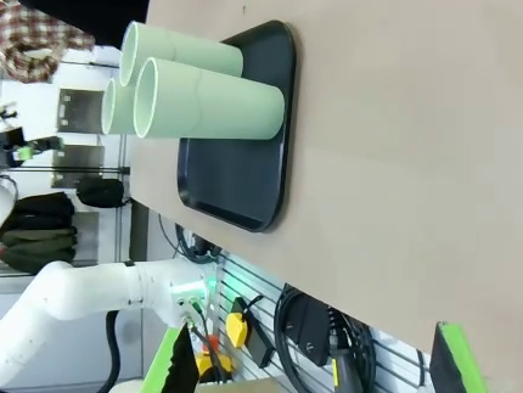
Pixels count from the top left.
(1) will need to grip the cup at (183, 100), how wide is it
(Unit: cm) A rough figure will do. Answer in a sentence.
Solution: The cup at (183, 100) is approximately 7 cm in width.
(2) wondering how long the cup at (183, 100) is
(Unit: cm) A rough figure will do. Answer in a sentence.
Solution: The object referred to as the cup at (183, 100) is roughly 17 cm long.
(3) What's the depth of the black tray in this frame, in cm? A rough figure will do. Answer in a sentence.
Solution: The black tray has a depth from the camera of 62 cm.
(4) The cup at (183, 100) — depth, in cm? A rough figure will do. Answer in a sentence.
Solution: In camera coordinates, the cup at (183, 100) has a depth of 42 cm.
